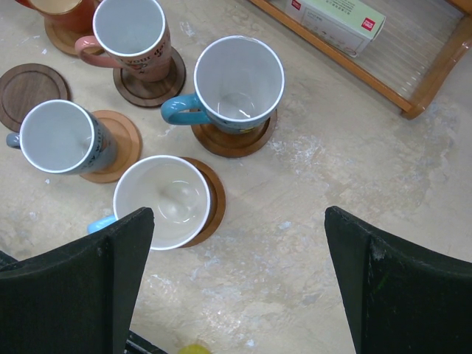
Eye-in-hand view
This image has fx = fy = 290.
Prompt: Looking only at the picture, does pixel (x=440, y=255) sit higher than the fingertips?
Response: no

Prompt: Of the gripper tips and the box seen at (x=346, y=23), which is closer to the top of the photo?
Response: the box seen at (x=346, y=23)

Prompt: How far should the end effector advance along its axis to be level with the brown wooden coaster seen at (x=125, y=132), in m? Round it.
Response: 0.19 meters

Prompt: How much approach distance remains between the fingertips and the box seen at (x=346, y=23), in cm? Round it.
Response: 26 centimeters

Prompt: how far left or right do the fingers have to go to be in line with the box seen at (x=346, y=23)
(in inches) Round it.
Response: right 5 inches

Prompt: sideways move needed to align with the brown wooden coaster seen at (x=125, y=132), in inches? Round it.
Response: left 6 inches

